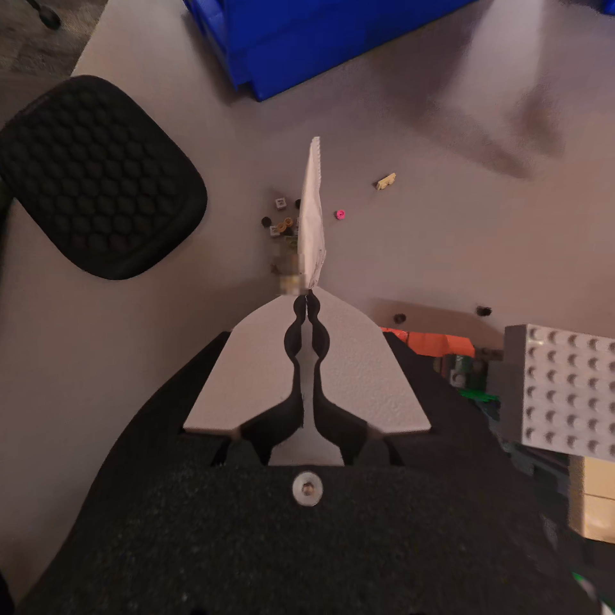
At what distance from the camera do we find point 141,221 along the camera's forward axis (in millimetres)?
203

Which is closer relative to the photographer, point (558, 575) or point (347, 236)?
point (558, 575)

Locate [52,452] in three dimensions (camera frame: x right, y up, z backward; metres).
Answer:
(-0.193, -0.110, -0.195)

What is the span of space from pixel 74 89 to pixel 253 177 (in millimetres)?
169

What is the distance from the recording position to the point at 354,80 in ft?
0.791

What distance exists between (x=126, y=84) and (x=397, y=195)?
276 mm

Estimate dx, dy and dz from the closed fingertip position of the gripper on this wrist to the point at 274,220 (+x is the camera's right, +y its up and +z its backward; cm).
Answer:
(-2.8, 6.6, -7.8)

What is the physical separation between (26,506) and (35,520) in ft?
0.040

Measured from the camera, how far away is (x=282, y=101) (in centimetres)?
23.9

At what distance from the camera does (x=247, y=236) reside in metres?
0.220

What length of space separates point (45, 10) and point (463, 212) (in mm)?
1921

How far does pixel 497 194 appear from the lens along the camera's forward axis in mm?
221

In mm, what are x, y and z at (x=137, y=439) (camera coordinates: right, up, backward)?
(-41, -31, -61)

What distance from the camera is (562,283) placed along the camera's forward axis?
208 mm

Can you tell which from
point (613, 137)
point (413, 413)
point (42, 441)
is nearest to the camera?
point (413, 413)

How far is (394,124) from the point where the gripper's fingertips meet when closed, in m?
0.197

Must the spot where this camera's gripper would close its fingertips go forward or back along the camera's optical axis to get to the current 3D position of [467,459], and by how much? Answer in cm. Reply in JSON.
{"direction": "back", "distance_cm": 8.6}

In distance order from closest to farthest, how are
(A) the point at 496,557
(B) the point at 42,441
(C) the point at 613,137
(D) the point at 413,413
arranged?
1. (A) the point at 496,557
2. (D) the point at 413,413
3. (B) the point at 42,441
4. (C) the point at 613,137

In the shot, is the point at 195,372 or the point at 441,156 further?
the point at 441,156

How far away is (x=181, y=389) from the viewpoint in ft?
0.242

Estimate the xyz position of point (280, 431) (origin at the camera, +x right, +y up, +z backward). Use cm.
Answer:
(-0.7, -3.4, -7.1)

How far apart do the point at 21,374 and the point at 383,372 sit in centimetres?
28.1

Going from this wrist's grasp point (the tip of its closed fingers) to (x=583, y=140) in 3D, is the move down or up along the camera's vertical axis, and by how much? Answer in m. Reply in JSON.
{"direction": "up", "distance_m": 0.138}

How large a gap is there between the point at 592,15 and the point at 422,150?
22.0 centimetres

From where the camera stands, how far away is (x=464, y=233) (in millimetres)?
216

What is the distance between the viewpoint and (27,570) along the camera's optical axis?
182mm

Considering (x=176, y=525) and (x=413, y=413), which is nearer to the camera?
(x=176, y=525)
